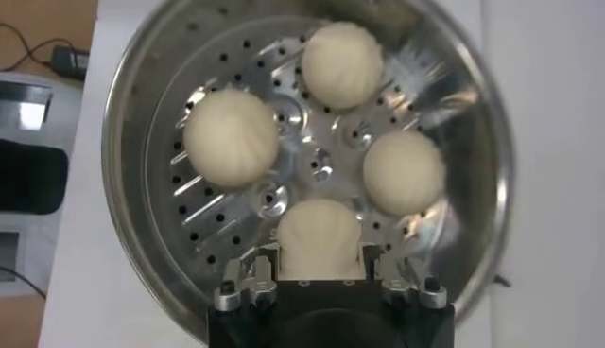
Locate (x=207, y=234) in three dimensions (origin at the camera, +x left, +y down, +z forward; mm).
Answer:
(79, 44, 253)

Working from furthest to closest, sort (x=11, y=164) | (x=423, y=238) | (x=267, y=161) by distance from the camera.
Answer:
(x=11, y=164), (x=423, y=238), (x=267, y=161)

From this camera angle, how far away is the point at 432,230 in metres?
0.28

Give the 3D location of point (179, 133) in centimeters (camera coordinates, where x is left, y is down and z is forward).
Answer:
(10.5, -3.8, 26.0)

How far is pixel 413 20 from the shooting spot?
0.868ft

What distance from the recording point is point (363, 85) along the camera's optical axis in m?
0.26

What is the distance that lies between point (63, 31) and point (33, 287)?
80.5cm

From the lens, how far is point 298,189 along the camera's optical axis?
0.27m

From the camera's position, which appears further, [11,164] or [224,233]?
[11,164]

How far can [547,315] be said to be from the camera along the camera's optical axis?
412 mm

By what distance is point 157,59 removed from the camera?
8.54 inches

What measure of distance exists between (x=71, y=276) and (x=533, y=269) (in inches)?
23.38

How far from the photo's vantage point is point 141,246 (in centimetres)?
18.1

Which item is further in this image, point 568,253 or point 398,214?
point 568,253

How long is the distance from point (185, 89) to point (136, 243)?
0.14m

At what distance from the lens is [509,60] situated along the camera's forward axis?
0.51m

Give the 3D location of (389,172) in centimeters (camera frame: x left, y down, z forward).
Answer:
(-6.7, -0.6, 24.5)

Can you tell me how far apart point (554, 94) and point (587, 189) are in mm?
144

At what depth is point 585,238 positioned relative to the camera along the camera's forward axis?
38.3 centimetres

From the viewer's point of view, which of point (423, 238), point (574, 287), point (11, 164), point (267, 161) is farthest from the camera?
point (11, 164)

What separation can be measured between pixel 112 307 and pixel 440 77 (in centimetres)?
42.6

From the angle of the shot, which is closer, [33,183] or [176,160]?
[176,160]

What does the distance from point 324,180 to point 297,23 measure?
5.72 inches
